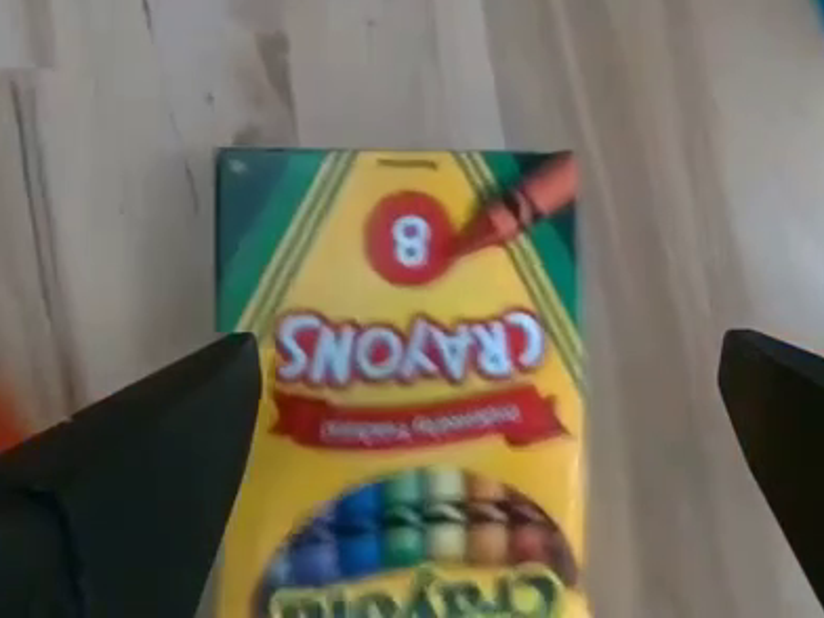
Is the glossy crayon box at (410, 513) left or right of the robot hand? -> That's left.
